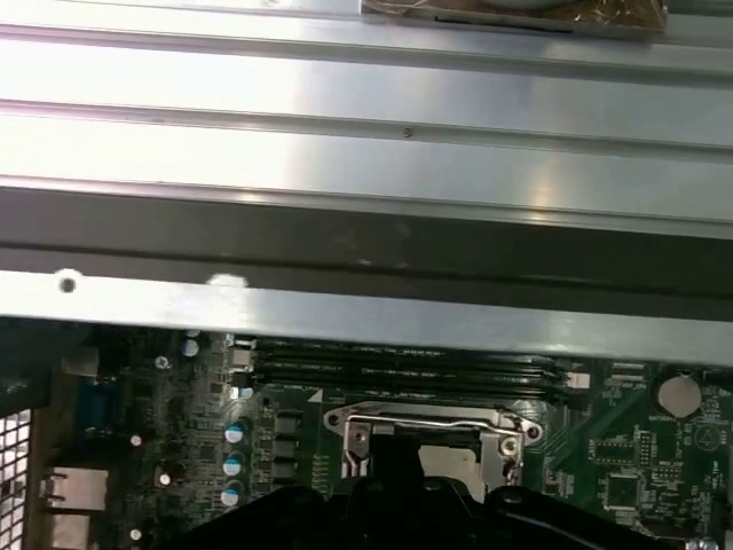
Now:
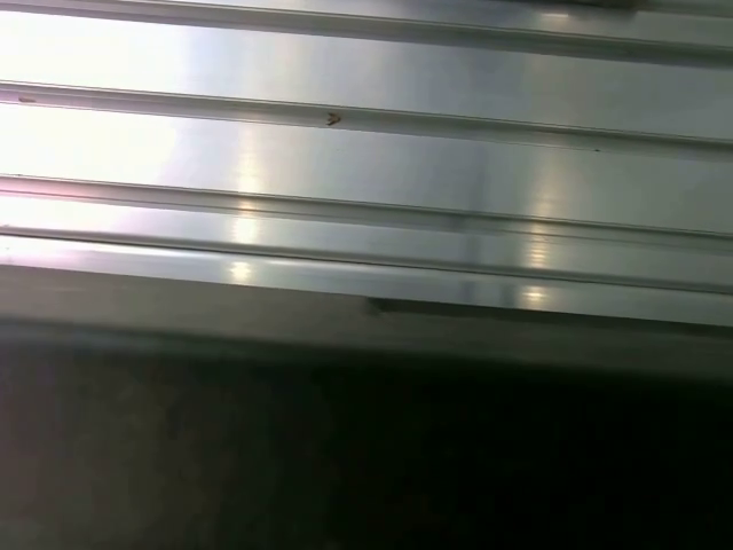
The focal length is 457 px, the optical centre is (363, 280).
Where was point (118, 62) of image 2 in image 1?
[237, 89]
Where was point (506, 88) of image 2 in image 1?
[550, 107]
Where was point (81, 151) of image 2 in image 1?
[206, 162]
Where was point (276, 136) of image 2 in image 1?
[365, 148]
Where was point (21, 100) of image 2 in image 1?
[157, 121]
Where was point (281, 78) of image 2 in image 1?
[369, 100]
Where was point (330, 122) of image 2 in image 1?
[407, 135]
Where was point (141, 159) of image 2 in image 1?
[255, 167]
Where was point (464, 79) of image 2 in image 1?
[516, 100]
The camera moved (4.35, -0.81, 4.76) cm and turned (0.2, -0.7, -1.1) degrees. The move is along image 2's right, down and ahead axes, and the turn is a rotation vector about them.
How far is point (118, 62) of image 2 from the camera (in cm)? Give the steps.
Same point in image 1: (237, 89)
Lens distortion: small
Without the rotation = (237, 89) rotated by (-0.2, 0.7, 1.1) degrees = (247, 89)
Shift in x = 247 − 118 = 129 px
Pixels from centre = 247 − 363 = -116 px
Depth = (focal length × move right − pixels from centre × move ahead) ÷ shift = (457 × 4.35 − (-116) × 4.76) ÷ 129 = (1987.95 − (-552.16)) ÷ 129 = 2540.11 ÷ 129 = 19.7 cm
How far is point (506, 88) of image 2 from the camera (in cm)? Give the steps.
Same point in image 1: (550, 107)
Lens distortion: small
Without the rotation = (550, 107) rotated by (-0.2, 0.7, 1.1) degrees = (560, 112)
Shift in x = 560 − 506 = 54 px
Pixels from centre = 560 − 363 = 197 px
Depth = (focal length × move right − pixels from centre × move ahead) ÷ shift = (457 × 4.35 − 197 × 4.76) ÷ 54 = (1987.95 − 937.72) ÷ 54 = 1050.23 ÷ 54 = 19.4 cm
